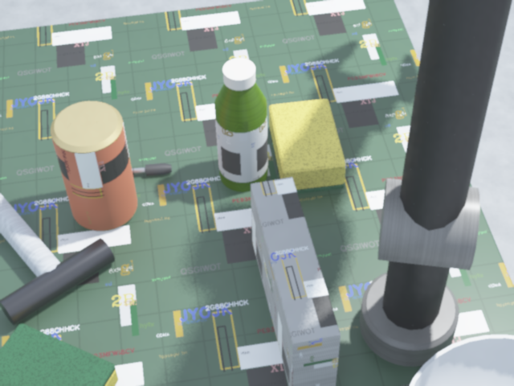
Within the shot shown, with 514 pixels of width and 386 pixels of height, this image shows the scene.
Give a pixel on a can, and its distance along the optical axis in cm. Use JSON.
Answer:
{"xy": [95, 165], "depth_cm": 82.5}

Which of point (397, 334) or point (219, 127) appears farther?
point (219, 127)

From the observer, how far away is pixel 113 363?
77.8cm

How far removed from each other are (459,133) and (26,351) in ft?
1.373

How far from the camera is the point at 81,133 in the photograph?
32.33 inches

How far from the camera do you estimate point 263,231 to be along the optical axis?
2.582 feet

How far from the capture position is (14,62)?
3.504ft

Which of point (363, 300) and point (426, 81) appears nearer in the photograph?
point (426, 81)

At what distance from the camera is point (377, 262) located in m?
0.873

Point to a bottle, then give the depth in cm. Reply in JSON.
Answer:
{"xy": [241, 127], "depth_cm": 86.1}

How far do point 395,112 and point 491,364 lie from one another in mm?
338

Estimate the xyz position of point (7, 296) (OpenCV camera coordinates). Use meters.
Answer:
(-0.227, 0.094, 0.826)

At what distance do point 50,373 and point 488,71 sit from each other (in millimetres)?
441

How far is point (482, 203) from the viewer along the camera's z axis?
200.4 cm

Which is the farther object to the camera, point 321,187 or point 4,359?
point 321,187

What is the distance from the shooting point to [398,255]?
69.3cm

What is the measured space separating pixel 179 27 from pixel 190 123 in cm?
16.4

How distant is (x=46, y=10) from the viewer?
2469 mm

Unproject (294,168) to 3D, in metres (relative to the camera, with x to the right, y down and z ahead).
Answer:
(0.037, -0.024, 0.904)
